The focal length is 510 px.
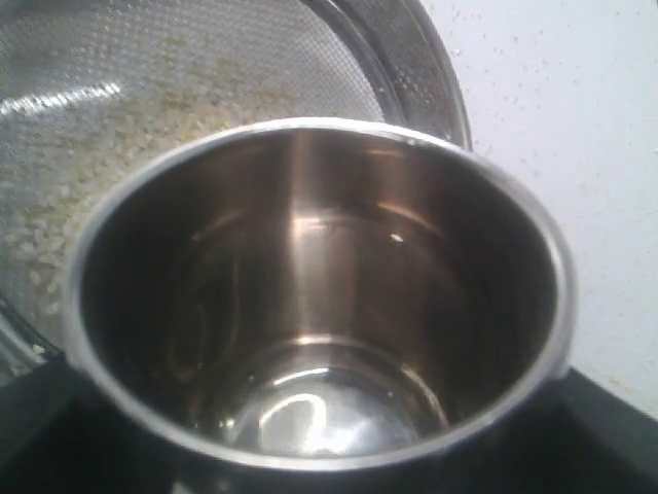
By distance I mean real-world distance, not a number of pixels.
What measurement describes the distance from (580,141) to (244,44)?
0.236 m

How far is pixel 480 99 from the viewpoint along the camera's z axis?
30.9 centimetres

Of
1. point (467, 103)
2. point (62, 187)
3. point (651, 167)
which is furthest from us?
point (651, 167)

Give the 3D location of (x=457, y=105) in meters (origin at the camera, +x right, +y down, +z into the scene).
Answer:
(0.057, -0.053, 0.225)

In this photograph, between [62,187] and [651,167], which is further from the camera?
[651,167]

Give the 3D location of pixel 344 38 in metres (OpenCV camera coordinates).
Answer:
(0.008, -0.090, 0.245)

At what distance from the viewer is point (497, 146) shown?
31.0 centimetres

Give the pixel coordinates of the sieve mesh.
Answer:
[155, 72]

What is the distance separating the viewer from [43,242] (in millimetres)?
195

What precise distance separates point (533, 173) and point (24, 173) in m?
0.275

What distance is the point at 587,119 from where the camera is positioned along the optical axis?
13.77 inches

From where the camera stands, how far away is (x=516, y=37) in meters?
0.331

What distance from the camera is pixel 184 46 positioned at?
22.6cm

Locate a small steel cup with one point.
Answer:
(309,310)

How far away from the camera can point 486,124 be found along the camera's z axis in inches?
12.15

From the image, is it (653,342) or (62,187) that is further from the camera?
(653,342)

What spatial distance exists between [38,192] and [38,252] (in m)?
0.023

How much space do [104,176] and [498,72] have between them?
0.784 feet

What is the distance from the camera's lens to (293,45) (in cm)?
24.3
